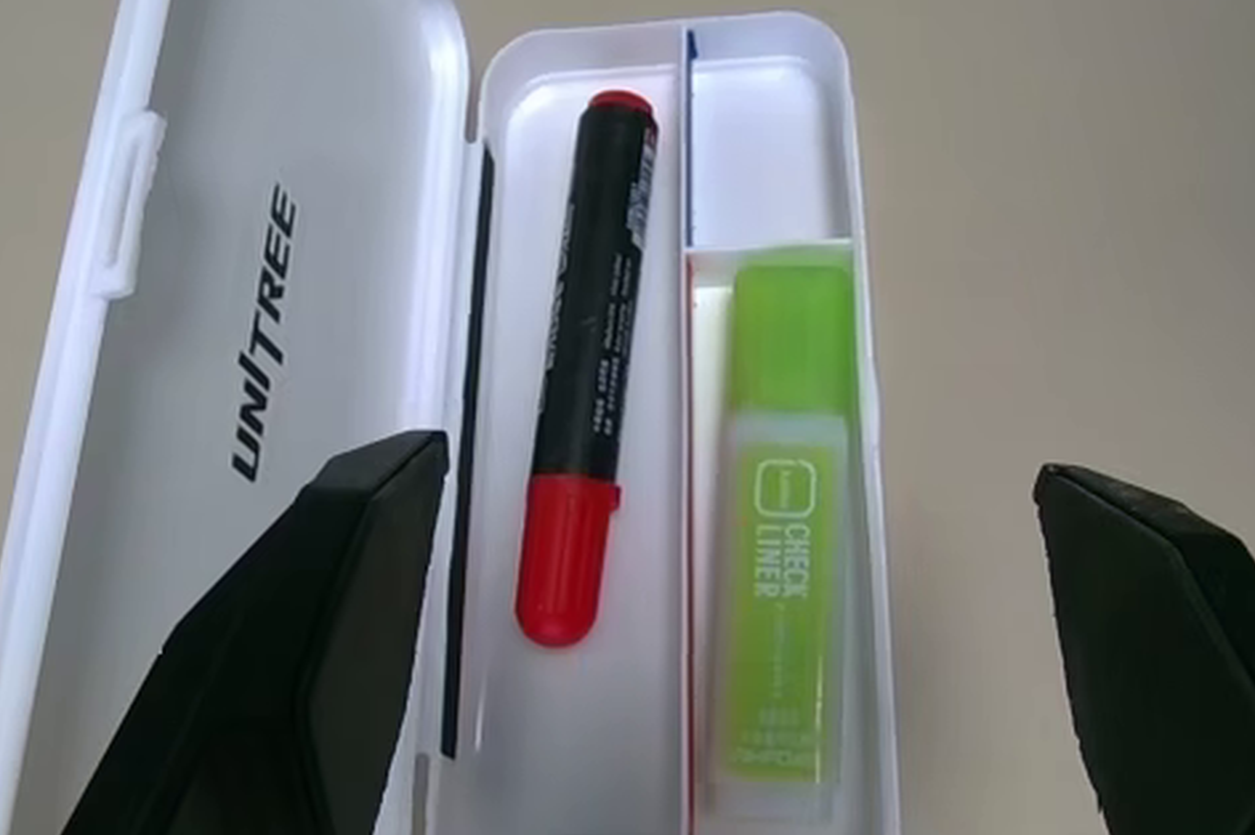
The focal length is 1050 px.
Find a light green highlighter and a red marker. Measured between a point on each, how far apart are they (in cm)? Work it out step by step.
Light green highlighter: pixel (780, 525), depth ≈ 20.4 cm
Red marker: pixel (575, 376), depth ≈ 21.6 cm
Gap in the image plane ≈ 5.0 cm
Depth gap = 21.6 − 20.4 = 1.2 cm
Total distance = √(gap in the image plane² + depth gap²) = √(5.0² + 1.2²) = 5.1 cm
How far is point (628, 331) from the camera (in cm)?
22.4
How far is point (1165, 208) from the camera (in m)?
0.224
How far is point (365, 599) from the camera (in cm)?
9.4
